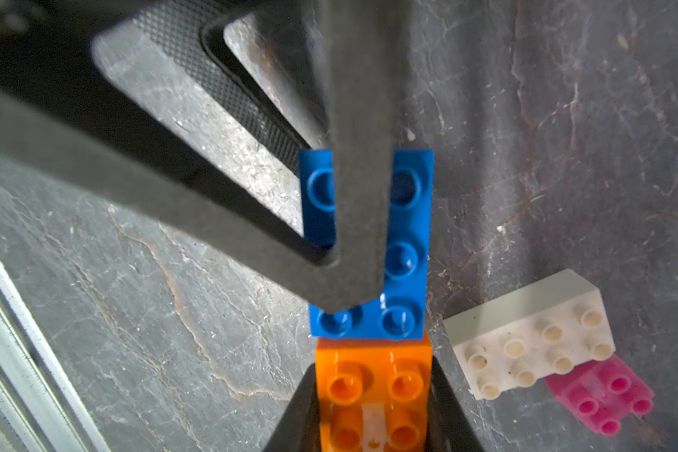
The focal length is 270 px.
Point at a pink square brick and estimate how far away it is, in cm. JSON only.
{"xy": [600, 390], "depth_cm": 12.5}
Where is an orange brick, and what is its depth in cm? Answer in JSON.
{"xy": [374, 375], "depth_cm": 7.2}
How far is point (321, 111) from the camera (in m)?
0.113
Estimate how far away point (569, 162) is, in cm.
11.5
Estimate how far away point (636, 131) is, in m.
0.110
